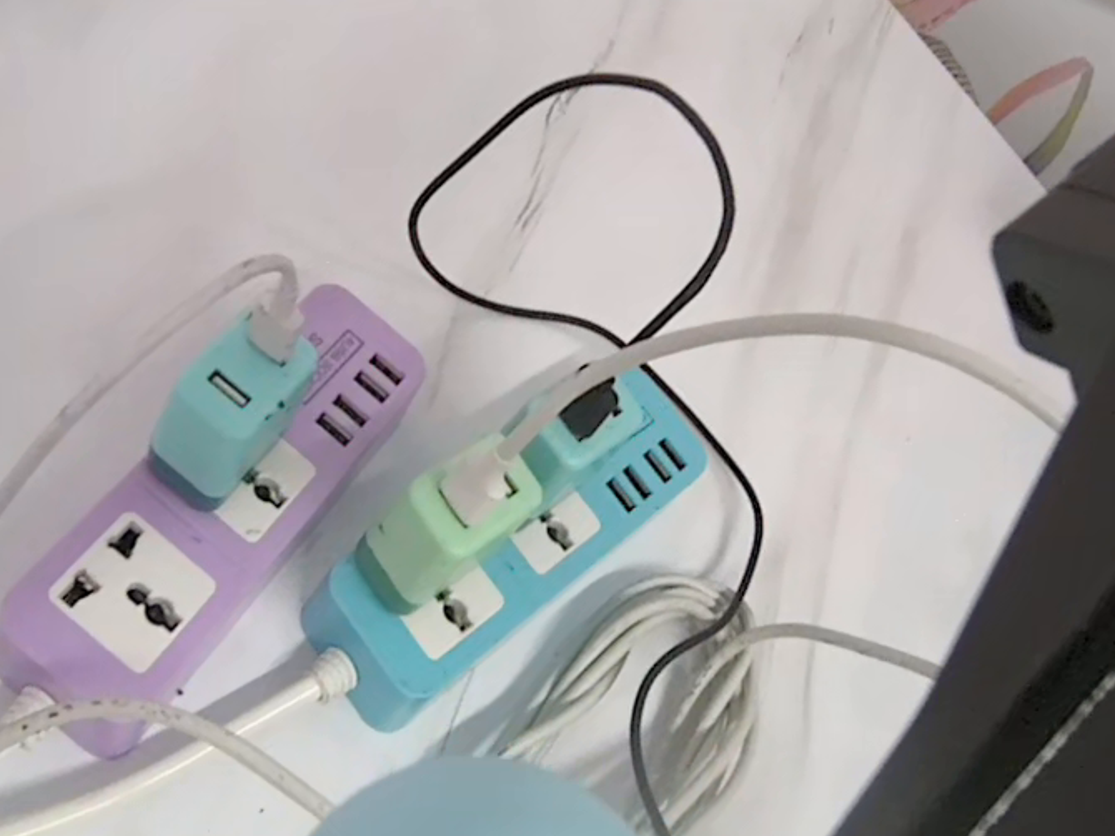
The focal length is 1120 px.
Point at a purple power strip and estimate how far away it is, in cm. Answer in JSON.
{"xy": [117, 613], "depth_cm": 30.9}
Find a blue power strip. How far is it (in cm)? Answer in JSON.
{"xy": [416, 655], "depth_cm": 33.9}
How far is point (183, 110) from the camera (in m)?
0.438
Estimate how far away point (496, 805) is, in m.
0.086
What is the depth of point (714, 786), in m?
0.380
